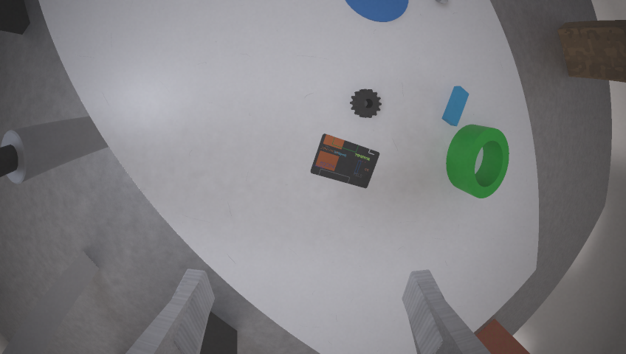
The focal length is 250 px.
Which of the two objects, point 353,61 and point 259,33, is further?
point 353,61

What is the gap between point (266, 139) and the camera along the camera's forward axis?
0.989 ft

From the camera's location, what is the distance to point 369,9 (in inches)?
10.80

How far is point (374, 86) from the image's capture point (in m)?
0.310

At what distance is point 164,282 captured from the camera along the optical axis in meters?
1.096

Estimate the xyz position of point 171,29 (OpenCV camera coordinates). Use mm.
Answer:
(-172, -180, 236)

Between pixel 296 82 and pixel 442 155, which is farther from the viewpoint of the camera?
pixel 442 155

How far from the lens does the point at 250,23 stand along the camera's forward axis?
256 mm

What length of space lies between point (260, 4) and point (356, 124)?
19.8 centimetres

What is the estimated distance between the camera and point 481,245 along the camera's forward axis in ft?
1.483

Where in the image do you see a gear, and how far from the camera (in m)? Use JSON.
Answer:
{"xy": [370, 103], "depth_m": 0.305}

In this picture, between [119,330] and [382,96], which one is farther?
[119,330]

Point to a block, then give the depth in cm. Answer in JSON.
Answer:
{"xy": [455, 105], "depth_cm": 32.7}

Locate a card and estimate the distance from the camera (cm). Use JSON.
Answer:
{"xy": [344, 161], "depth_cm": 32.9}

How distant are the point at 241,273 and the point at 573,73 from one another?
114.78 inches

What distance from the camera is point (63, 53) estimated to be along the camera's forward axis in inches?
7.80

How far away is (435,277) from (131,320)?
1.707 meters

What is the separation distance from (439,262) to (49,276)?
212.5 centimetres

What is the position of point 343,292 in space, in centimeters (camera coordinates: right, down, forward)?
(5.2, 19.7, 39.6)

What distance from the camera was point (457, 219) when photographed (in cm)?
40.9
